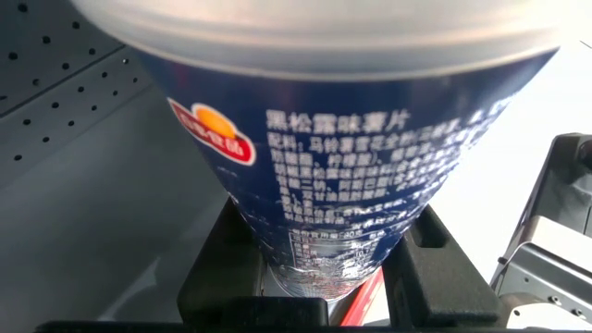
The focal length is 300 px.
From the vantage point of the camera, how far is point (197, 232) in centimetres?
24.9

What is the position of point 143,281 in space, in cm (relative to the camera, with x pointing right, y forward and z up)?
(-11.4, 22.5, -8.3)

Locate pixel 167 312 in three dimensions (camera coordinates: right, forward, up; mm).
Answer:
(-92, 217, -102)

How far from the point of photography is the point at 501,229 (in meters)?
0.44

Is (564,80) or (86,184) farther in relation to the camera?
(564,80)

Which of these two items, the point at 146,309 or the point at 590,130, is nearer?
the point at 146,309

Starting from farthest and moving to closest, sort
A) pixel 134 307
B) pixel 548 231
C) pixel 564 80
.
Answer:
1. pixel 564 80
2. pixel 548 231
3. pixel 134 307

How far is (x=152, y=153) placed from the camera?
0.930 feet

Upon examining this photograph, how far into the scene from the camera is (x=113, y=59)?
0.28 metres

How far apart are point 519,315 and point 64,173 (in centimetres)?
49.6

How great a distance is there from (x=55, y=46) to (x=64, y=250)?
15.9 cm

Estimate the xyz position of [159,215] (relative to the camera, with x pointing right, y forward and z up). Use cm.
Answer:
(-11.4, 25.3, -3.7)

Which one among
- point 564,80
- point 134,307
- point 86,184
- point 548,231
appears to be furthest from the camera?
point 564,80

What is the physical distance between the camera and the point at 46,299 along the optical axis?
21.1cm

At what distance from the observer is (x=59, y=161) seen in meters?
0.27

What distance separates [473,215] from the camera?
16.88 inches

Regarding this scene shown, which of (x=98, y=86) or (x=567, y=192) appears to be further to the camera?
(x=567, y=192)

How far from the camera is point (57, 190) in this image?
0.839ft

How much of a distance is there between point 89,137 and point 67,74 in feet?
0.20

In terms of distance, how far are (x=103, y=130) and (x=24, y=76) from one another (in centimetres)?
7.4

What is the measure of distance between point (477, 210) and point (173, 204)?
15.89 inches

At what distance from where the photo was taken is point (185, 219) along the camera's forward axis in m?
0.25

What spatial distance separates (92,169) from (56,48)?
10.1 cm
